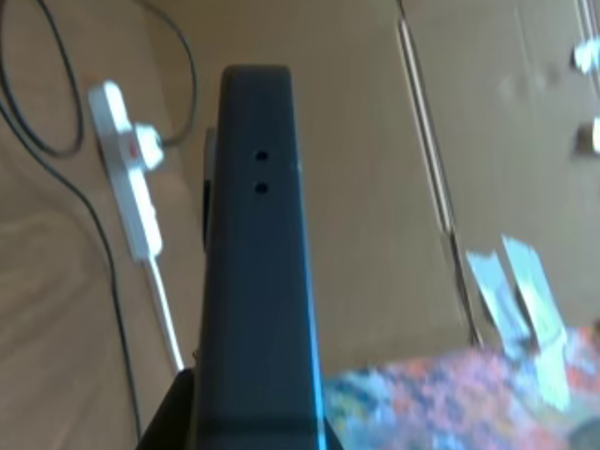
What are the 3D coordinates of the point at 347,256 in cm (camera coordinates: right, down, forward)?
(8.5, 5.6, 111.3)

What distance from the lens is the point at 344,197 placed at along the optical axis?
3.598 feet

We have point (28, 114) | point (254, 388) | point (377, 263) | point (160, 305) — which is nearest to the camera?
point (254, 388)

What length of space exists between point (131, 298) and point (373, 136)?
1.909 feet

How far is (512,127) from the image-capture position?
1076 mm

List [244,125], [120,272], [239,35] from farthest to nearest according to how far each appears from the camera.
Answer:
[239,35] > [120,272] > [244,125]

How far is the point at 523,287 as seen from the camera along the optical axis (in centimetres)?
112.7

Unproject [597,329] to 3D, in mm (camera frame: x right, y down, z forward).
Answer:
(539, 189, 1143)

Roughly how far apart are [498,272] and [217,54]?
25.38 inches

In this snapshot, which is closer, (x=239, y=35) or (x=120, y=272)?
(x=120, y=272)

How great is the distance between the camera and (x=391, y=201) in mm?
1098

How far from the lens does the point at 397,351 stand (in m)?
1.15

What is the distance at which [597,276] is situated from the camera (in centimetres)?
112.3

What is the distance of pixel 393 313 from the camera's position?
113.3 cm

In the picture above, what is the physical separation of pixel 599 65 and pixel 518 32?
0.15m

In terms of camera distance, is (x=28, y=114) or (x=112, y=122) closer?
(x=28, y=114)

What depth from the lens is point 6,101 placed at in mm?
466

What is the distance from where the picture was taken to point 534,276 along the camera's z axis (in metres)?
1.12

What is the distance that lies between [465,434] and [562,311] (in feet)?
0.97

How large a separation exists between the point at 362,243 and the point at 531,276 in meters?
0.31

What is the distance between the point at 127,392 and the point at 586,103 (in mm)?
904

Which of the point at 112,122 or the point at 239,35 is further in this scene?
the point at 239,35

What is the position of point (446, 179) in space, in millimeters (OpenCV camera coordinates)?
(260, -84, 1092)
